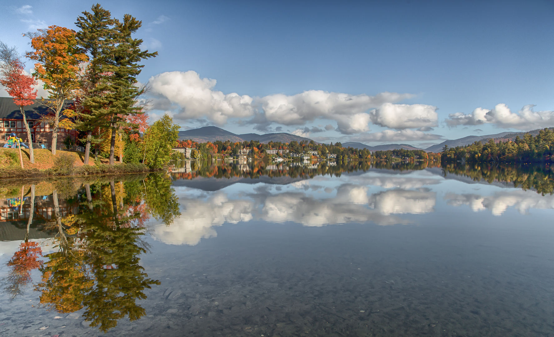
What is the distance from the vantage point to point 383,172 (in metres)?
61.8

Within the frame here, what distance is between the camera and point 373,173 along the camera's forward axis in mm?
57688

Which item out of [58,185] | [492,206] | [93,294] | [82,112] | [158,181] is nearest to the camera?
[93,294]

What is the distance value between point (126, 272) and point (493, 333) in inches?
295

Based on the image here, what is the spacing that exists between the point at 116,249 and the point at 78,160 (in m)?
35.9

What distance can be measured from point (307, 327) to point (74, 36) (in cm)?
4058

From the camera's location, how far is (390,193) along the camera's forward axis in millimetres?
22984

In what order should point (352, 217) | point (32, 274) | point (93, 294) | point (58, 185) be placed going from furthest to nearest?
point (58, 185) → point (352, 217) → point (32, 274) → point (93, 294)

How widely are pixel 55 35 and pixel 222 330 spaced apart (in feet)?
128

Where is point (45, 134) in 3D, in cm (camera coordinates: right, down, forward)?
(-3668, -547, 4534)

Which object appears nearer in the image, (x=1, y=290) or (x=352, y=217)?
(x=1, y=290)

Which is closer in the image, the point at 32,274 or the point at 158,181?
the point at 32,274

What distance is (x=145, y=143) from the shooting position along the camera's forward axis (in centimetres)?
4691

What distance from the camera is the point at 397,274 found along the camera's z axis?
701 cm

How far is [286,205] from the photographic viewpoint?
1708cm

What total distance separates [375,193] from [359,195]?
180cm

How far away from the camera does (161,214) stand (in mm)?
13750

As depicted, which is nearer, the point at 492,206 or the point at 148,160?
the point at 492,206

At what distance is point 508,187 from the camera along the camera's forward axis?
28344 millimetres

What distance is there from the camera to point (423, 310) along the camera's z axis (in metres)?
5.34

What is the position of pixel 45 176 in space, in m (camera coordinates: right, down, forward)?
(-25.81, 0.92, 31.91)

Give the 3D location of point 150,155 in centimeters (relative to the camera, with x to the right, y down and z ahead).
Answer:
(-2111, -211, 4766)

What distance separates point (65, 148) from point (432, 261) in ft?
163
